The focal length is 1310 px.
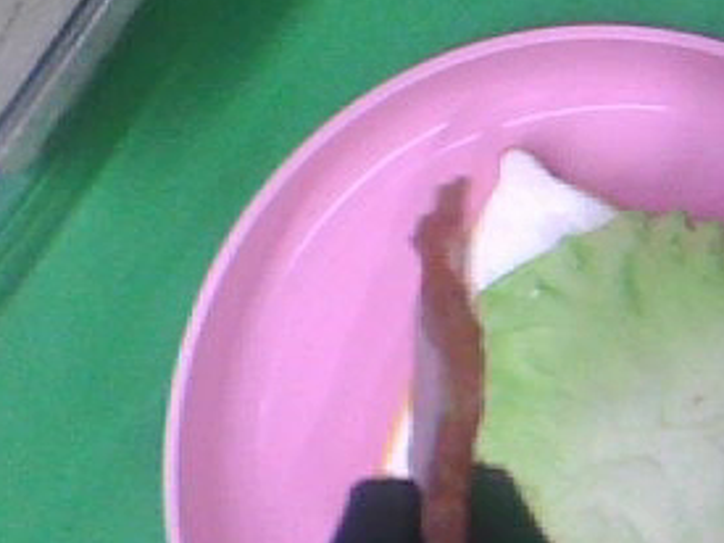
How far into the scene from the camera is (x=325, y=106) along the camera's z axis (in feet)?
1.109

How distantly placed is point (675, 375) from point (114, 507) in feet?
0.473

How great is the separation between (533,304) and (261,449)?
0.076 metres

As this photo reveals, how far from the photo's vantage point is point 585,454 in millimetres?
304

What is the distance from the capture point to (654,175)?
324 millimetres

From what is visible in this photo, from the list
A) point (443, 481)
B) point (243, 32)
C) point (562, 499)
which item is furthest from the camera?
point (243, 32)

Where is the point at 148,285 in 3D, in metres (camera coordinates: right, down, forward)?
(-0.055, 0.004, 0.340)

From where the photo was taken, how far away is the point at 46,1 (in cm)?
27.1

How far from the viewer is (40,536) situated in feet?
1.115

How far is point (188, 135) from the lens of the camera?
1.114ft

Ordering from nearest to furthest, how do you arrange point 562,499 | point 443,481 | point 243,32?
point 443,481, point 562,499, point 243,32

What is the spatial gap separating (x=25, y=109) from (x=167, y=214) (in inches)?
2.19

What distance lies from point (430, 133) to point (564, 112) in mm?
34

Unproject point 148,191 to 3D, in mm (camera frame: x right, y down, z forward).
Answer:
(-55, -21, 340)

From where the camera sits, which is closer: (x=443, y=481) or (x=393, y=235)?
(x=443, y=481)

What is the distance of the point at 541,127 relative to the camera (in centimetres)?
32.3

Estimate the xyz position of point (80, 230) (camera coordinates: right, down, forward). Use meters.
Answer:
(-0.072, -0.011, 0.341)

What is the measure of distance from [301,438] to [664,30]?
0.139m

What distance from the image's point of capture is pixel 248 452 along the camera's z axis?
323 mm

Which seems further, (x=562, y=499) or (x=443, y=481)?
(x=562, y=499)

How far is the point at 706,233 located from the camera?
30.6 centimetres
